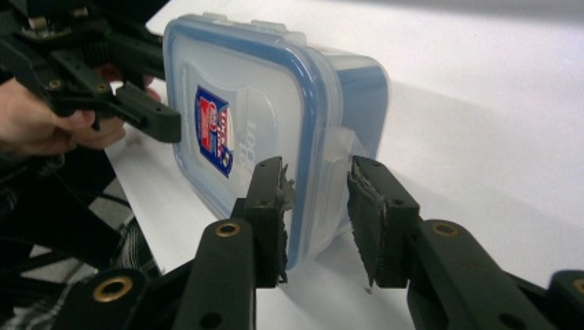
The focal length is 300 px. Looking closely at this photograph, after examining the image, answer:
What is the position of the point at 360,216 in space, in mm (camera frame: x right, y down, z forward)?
(21, 16, 92)

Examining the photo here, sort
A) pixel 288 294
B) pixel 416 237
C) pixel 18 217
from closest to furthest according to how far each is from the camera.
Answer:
pixel 416 237 → pixel 288 294 → pixel 18 217

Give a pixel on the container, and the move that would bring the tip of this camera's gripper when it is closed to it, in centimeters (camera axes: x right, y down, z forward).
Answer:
(241, 103), offset (-3.3, -3.6, 3.1)

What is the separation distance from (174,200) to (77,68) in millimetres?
107

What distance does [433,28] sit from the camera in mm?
197

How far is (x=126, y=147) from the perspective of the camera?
11.73 inches

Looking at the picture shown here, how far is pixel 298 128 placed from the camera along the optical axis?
103mm

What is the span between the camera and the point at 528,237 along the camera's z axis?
121mm

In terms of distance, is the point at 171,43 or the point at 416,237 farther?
the point at 171,43

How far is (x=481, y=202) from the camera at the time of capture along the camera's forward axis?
0.442 feet

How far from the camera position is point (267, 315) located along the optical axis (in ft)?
0.504

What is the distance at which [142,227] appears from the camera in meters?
0.229

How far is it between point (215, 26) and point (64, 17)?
0.423ft

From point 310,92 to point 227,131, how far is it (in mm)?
83

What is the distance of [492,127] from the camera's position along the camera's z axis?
0.488 ft

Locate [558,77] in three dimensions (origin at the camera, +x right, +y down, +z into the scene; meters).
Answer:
(0.131, -0.043, 0.146)

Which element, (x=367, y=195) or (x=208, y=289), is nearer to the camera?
(x=208, y=289)
